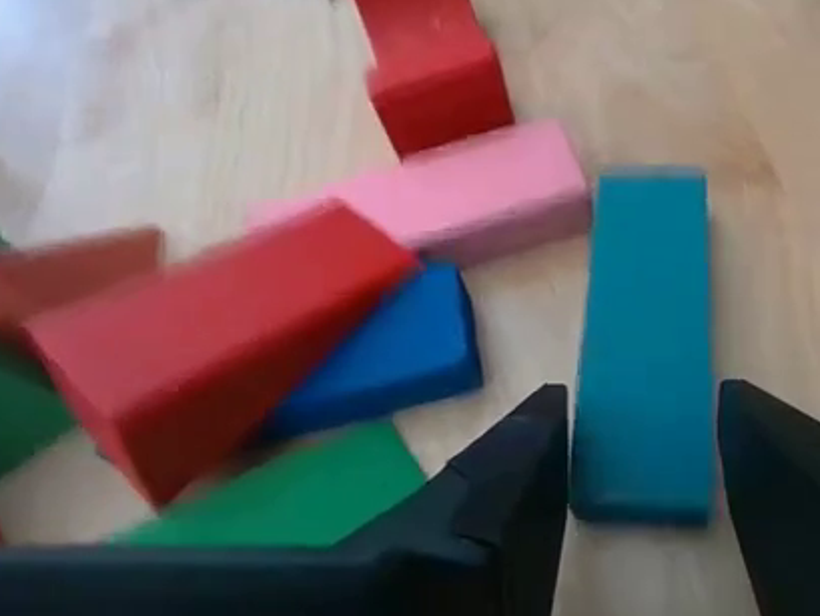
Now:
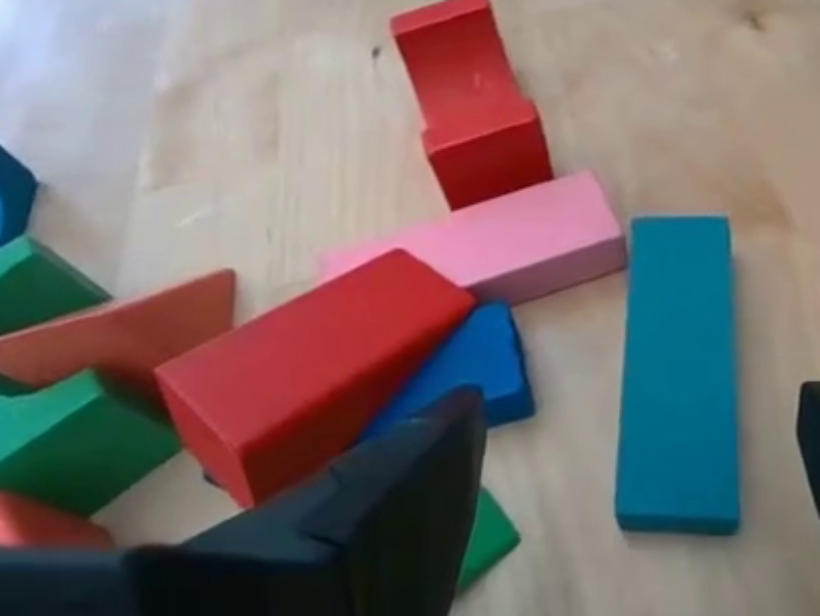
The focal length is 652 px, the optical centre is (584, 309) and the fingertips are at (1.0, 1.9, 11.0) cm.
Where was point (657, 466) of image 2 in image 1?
[620, 449]
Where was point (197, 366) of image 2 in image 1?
[78, 329]
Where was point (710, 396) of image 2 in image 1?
[680, 367]
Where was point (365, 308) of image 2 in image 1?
[289, 262]
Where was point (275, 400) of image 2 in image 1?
[166, 364]
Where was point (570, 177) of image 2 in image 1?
[533, 128]
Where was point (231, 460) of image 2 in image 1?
[109, 431]
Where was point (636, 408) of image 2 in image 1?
[595, 380]
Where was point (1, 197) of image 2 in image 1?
out of view
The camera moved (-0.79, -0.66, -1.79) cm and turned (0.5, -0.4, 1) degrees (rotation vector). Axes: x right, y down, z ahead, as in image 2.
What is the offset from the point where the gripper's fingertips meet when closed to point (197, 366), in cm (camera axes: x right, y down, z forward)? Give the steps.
In image 1: (78, 329)
Lens distortion: small
Without the rotation = (78, 329) rotated by (-0.5, 0.4, -1) degrees = (86, 343)
Shift in x = 86 - 197 = -111 px
Pixels from centre = 86 - 584 = -498 px
Depth = (focal length * move right - pixels from centre * move ahead) / shift = (652 * (-0.79) - (-498) * (-1.79)) / (-111) = (-515.08 - 891.42) / (-111) = -1406.5 / (-111) = 12.7 cm
Right of the camera = (x - centre x) * depth / focal length = (197 - 584) * 12.7 / 652 = -7.5 cm
Down from the camera = (y - centre y) * depth / focal length = (366 - 309) * 12.7 / 652 = 1.1 cm
Offset = (right, down, depth) - fingertips = (-7.5, 1.1, 12.7) - (1.0, 1.9, 11.0) = (-8.5, -0.8, 1.7) cm
Between the fingers? no
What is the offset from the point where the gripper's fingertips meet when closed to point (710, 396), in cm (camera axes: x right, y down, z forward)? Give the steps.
In image 1: (680, 367)
Lens distortion: small
Without the rotation = (680, 367) rotated by (-0.5, 0.4, -1) degrees = (686, 371)
Shift in y = 371 - 396 = -25 px
Pixels from centre = 371 - 309 = 62 px
Depth = (focal length * move down - pixels from centre * move ahead) / shift = (652 * (-0.66) - 62 * (-1.79)) / (-25) = (-430.32 - (-110.98)) / (-25) = -319.34 / (-25) = 12.8 cm
Right of the camera = (x - centre x) * depth / focal length = (710 - 584) * 12.8 / 652 = 2.5 cm
Down from the camera = (y - centre y) * depth / focal length = (396 - 309) * 12.8 / 652 = 1.7 cm
Offset = (right, down, depth) - fingertips = (2.5, 1.7, 12.8) - (1.0, 1.9, 11.0) = (1.5, -0.2, 1.8) cm
Between the fingers? no
